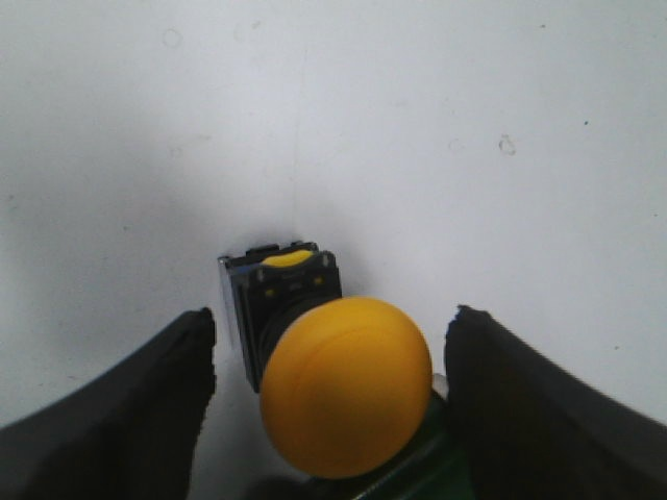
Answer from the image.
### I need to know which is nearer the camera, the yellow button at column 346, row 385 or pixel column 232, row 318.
The yellow button at column 346, row 385.

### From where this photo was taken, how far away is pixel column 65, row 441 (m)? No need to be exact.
0.06 meters.

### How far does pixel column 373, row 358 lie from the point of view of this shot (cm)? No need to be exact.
11 centimeters.

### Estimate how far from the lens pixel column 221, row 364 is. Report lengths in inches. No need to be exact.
7 inches.

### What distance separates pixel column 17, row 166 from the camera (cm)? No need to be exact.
14 centimeters.

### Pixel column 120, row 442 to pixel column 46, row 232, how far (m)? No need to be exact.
0.10 meters.

